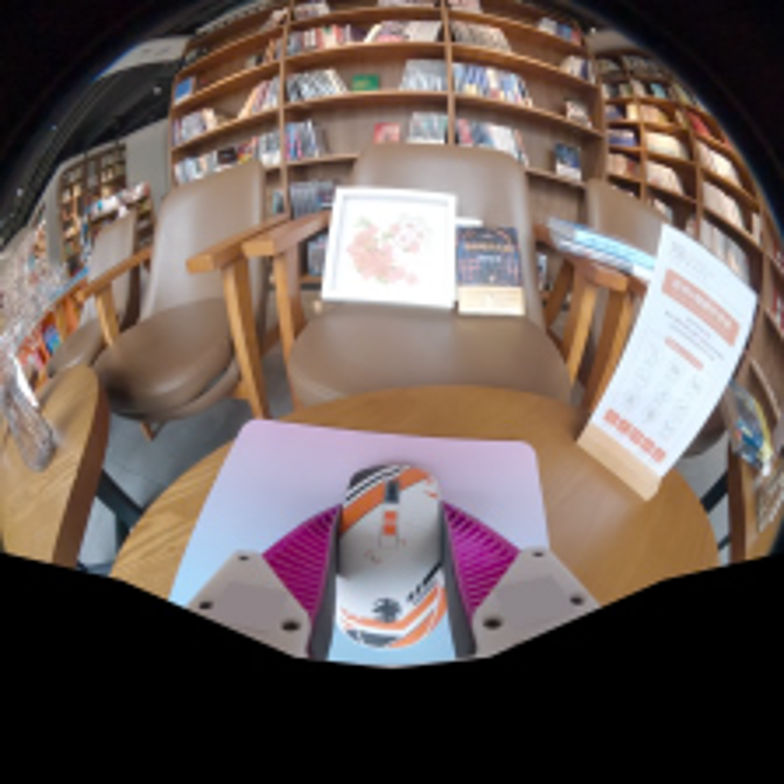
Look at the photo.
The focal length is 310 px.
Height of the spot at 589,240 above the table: 0.137m
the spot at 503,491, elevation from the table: 0.000m
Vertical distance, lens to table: 0.203m
